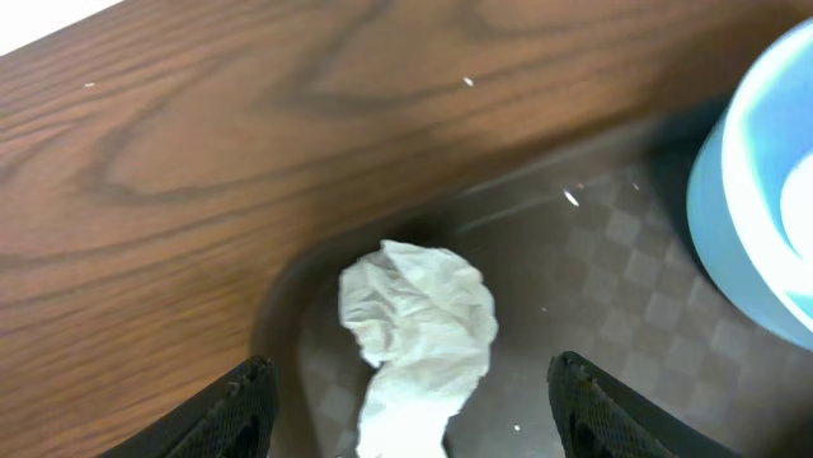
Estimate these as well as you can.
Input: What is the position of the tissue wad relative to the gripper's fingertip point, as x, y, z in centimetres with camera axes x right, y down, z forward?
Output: (0.3, -0.9, 5.2)
